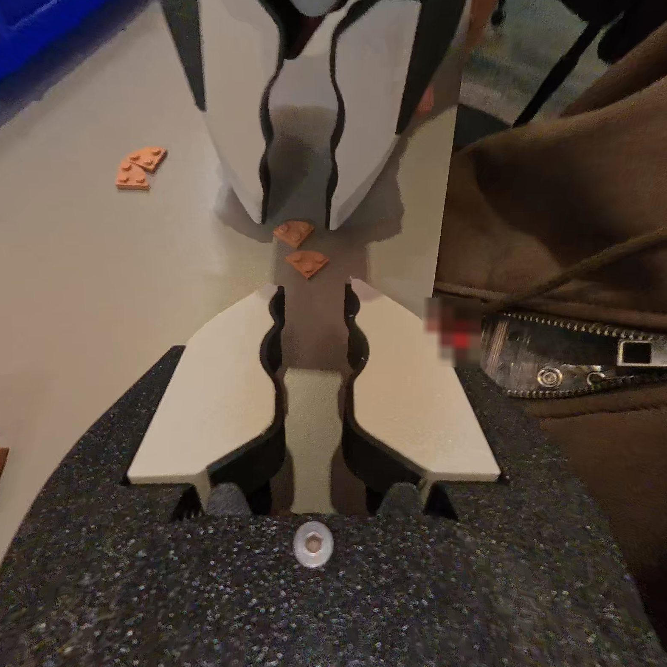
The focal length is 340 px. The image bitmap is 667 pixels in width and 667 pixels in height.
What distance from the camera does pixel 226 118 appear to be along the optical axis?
126mm

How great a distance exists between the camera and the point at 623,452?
0.123m

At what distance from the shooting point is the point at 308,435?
150mm

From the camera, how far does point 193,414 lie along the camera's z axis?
2.90 inches

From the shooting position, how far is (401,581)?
49 millimetres

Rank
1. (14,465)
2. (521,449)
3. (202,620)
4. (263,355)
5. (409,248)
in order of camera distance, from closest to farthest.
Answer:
(202,620)
(521,449)
(263,355)
(14,465)
(409,248)

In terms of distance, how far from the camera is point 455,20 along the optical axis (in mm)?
107

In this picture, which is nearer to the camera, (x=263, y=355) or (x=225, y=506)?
(x=225, y=506)

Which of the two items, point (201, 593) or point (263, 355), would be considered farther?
point (263, 355)

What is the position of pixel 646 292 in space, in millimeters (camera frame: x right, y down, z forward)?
(113, -16, 129)

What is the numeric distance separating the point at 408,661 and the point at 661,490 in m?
0.117

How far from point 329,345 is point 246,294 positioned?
0.158 feet

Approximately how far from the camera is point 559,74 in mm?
698

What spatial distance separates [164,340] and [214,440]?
0.328 ft

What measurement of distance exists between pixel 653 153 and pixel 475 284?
0.082m

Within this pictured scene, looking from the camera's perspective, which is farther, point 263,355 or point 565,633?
point 263,355

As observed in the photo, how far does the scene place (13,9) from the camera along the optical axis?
0.153 meters

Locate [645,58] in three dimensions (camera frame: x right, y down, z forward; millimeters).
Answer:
(151, -134, 166)

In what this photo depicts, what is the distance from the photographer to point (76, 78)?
0.187m

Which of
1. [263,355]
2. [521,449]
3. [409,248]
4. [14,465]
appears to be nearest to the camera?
[521,449]

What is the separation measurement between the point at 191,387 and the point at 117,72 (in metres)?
0.230

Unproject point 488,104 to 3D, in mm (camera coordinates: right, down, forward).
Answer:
(623, -935, 1364)
